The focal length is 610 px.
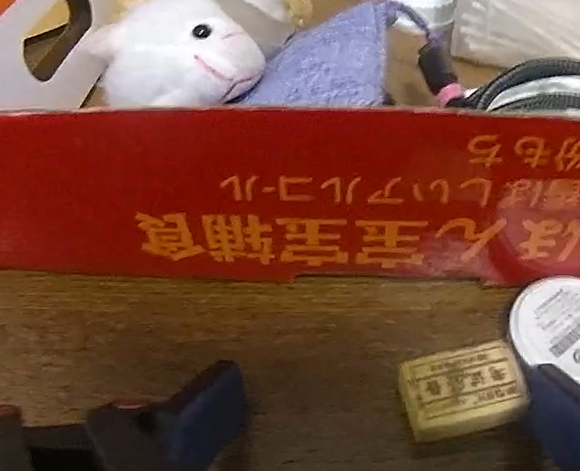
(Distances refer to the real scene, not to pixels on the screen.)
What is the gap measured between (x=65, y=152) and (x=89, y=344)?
0.062m

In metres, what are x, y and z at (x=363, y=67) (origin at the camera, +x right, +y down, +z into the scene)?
(0.021, -0.051, 0.177)

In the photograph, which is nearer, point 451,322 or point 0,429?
point 0,429

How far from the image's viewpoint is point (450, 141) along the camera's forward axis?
5.58 inches

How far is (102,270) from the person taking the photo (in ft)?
0.655

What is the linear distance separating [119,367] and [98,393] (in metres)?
0.011

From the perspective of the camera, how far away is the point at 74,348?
0.604 feet

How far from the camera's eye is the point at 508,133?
13.8 centimetres

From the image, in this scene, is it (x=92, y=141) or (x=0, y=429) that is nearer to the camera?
(x=0, y=429)

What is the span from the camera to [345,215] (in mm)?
166

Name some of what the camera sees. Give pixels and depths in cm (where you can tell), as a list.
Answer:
- white plush sheep [197,32]: 19.8 cm
- folded lilac cloth [327,65]: 18.3 cm
- round white labelled tin [575,337]: 15.9 cm
- small cream rectangular block [461,399]: 14.8 cm
- coiled black cable [579,81]
- shallow red cardboard box [311,211]: 16.6 cm

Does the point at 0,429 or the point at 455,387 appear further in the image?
the point at 455,387

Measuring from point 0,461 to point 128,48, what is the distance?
153 millimetres

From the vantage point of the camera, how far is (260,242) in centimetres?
17.8

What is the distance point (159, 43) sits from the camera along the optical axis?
197 millimetres

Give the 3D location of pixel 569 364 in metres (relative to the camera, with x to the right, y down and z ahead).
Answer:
(0.077, 0.037, 0.154)

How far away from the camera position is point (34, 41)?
25.7 centimetres

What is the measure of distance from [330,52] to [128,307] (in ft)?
0.344
